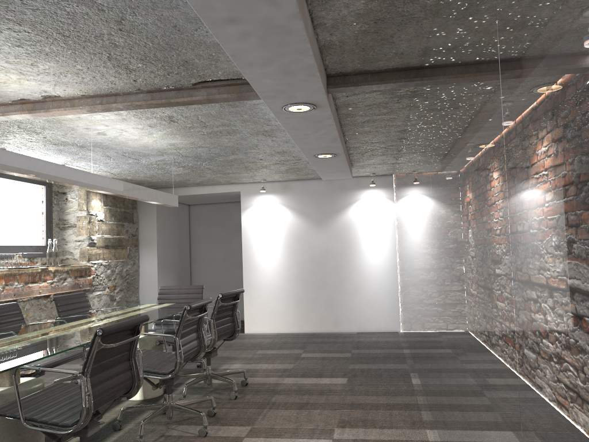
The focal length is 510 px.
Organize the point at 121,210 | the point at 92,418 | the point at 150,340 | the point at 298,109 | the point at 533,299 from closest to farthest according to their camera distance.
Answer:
the point at 533,299
the point at 92,418
the point at 298,109
the point at 150,340
the point at 121,210

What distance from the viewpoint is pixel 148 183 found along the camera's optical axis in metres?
7.09

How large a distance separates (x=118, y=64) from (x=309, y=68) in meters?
1.02

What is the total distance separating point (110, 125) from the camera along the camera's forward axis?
3898 mm

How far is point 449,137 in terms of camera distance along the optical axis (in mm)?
1947

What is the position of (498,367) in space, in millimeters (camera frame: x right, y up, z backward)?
(524, -376, -1311)

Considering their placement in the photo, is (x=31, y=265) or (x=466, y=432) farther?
(x=31, y=265)

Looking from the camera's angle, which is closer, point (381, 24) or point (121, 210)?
point (381, 24)

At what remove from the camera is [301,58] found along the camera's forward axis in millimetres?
2310

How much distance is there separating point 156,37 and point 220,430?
95.1 inches

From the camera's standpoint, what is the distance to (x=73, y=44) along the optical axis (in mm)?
2395

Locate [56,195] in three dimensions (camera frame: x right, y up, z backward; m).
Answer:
(-2.92, 0.31, -6.25)

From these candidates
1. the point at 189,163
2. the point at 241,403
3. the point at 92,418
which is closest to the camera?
the point at 92,418

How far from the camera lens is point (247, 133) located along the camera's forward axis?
169 inches

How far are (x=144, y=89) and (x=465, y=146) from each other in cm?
212

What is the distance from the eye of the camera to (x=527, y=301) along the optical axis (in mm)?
1035

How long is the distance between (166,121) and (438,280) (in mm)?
2361

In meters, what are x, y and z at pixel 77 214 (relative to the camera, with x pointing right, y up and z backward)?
(-2.67, 0.08, -6.28)

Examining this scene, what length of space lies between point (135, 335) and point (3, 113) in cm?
174

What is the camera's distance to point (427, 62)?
253 cm

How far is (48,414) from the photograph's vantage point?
2.34m

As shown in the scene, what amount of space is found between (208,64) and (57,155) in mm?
2882

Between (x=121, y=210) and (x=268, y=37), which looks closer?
(x=268, y=37)
